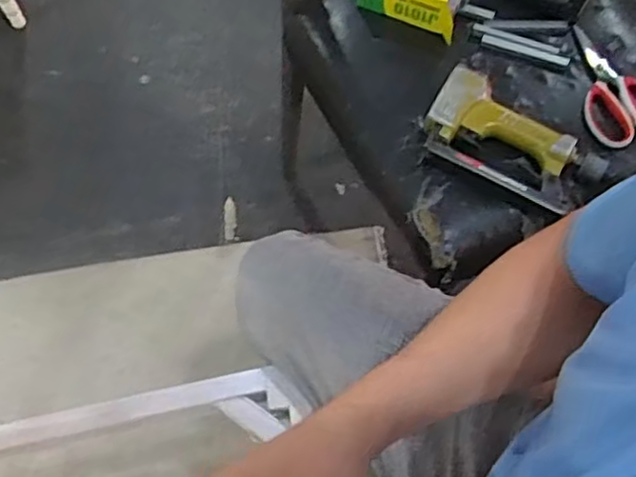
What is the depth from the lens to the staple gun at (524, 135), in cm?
75.6
